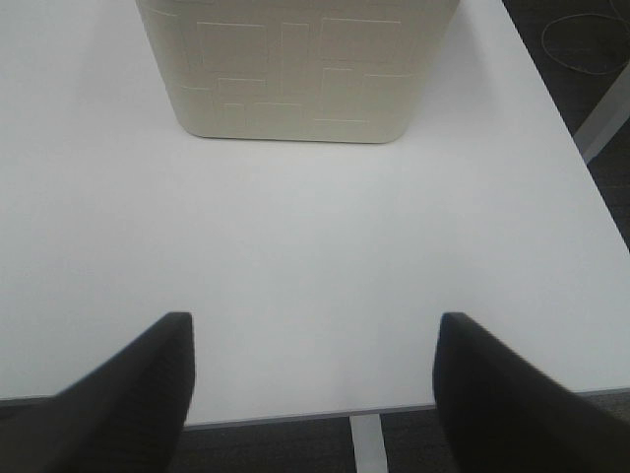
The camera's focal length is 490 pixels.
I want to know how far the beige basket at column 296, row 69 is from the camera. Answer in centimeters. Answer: Roughly 35 cm.
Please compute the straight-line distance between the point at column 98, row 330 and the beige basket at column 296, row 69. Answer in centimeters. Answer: 22 cm
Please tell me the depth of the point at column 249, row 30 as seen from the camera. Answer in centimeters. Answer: 32 cm.
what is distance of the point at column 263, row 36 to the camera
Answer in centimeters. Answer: I'd estimate 33 cm.
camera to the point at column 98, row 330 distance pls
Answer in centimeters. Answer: Close to 33 cm.
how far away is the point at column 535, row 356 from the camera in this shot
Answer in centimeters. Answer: 33 cm from the camera.
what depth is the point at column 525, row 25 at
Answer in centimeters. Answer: Roughly 176 cm from the viewpoint.
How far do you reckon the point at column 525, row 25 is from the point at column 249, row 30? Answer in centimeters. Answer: I'd say 174 cm.
